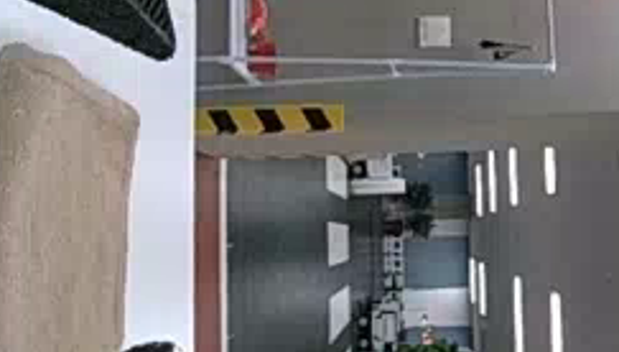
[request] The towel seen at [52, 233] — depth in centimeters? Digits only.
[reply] 42
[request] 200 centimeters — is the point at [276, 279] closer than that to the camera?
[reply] Nope.
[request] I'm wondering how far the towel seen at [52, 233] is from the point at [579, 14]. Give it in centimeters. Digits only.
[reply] 214
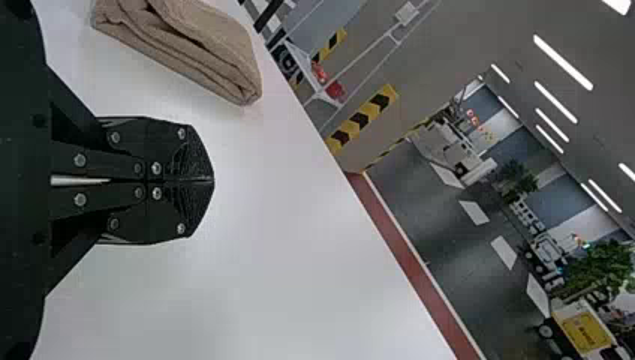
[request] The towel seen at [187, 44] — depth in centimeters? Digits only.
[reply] 36
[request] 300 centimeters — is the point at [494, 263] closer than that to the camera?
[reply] Nope.
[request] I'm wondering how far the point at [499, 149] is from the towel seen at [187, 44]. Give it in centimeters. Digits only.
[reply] 1329
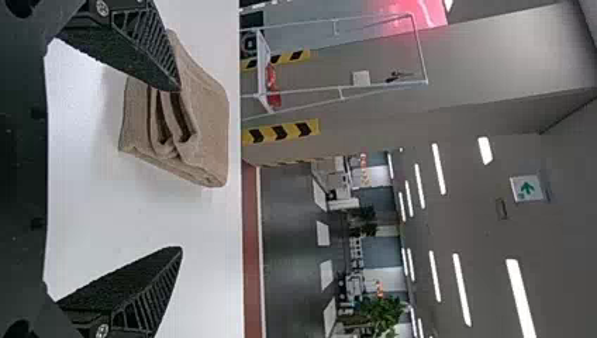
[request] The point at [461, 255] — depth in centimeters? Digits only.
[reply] 551
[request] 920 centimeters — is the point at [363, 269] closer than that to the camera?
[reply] Nope.
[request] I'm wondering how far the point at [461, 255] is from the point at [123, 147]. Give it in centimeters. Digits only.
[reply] 622
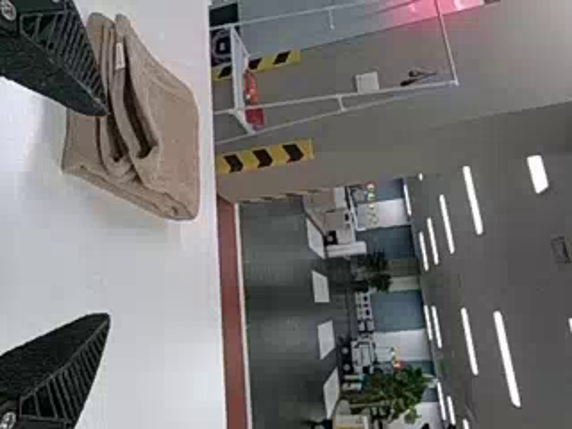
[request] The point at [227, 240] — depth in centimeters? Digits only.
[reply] 304
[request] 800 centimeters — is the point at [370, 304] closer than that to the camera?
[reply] Nope.
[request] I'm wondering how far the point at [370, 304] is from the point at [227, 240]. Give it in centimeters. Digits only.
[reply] 1205
